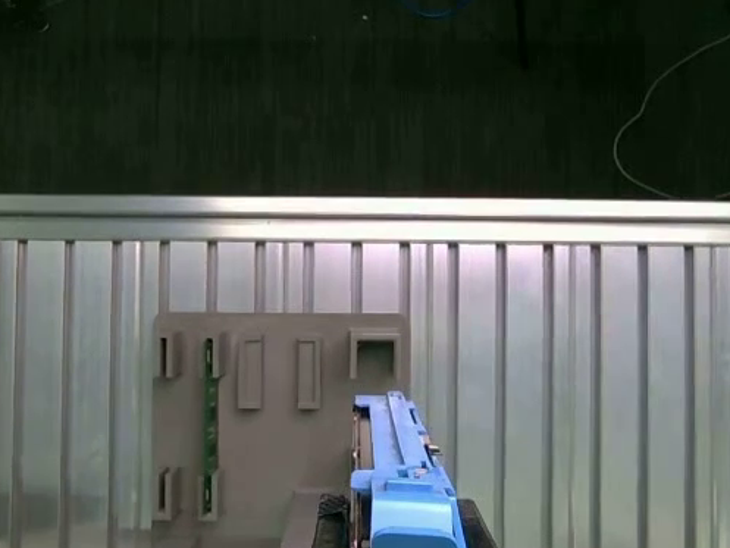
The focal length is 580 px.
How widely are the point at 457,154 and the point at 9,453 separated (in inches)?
41.14

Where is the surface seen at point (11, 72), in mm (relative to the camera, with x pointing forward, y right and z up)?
(1291, -796, 453)

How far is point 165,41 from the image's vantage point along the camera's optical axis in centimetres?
129.5

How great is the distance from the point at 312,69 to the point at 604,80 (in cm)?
65.8

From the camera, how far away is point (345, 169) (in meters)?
1.289

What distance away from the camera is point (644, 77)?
4.289 ft

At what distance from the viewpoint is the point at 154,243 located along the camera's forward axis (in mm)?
477

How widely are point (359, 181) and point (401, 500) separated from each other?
1.190 m

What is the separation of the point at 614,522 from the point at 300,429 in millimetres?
272

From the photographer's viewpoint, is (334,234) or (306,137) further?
(306,137)

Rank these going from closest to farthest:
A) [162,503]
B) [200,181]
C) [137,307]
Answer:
[162,503] → [137,307] → [200,181]

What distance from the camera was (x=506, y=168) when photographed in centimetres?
129.5

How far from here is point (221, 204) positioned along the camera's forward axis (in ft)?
1.566

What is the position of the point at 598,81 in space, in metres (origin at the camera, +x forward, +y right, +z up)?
(1.305, 0.526, 0.434)

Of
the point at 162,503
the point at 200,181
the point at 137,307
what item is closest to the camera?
the point at 162,503

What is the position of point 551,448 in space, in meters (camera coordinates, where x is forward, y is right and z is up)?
(0.479, 0.154, -0.145)

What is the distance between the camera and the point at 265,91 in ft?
4.238

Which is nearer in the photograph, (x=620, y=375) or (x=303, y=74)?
(x=620, y=375)

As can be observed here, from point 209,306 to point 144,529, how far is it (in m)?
0.191

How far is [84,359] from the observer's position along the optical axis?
47.5 cm

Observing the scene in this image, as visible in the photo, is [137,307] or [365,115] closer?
[137,307]

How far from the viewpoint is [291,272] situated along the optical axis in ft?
1.570

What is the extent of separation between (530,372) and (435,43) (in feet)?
3.326
